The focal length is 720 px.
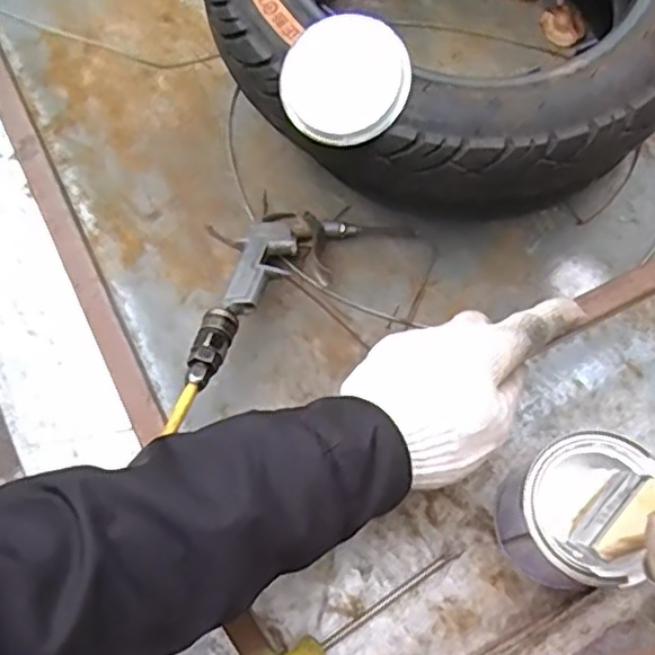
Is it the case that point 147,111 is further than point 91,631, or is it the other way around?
point 147,111

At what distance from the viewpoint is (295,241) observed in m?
0.563

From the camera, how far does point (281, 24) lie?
18.32 inches

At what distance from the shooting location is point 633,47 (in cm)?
46.1

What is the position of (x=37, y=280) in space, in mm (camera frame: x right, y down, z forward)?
(-227, -37, 568)

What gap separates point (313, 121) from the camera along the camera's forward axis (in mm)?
451

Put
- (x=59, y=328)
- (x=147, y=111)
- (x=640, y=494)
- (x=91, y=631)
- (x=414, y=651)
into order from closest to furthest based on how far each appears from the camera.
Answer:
(x=91, y=631) < (x=640, y=494) < (x=414, y=651) < (x=59, y=328) < (x=147, y=111)

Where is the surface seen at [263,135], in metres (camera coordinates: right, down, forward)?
(-0.056, -0.167, 0.629)

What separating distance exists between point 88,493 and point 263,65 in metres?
0.300

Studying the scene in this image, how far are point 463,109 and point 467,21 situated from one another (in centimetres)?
27.4

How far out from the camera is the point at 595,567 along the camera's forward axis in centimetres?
41.4

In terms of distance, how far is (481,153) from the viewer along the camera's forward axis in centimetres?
44.5

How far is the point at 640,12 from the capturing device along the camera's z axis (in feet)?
1.548

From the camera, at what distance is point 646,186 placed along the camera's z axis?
0.600m

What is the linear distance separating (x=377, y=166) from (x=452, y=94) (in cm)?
6.4

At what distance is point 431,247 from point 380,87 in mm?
172

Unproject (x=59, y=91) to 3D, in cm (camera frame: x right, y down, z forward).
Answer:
(-23.5, -20.6, 63.7)

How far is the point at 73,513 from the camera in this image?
11.10 inches

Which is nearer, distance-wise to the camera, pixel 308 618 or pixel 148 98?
pixel 308 618

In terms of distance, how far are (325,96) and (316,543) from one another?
270 mm

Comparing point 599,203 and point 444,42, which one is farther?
point 444,42

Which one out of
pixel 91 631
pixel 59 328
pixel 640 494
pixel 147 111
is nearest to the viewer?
pixel 91 631

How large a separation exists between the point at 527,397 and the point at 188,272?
0.280m
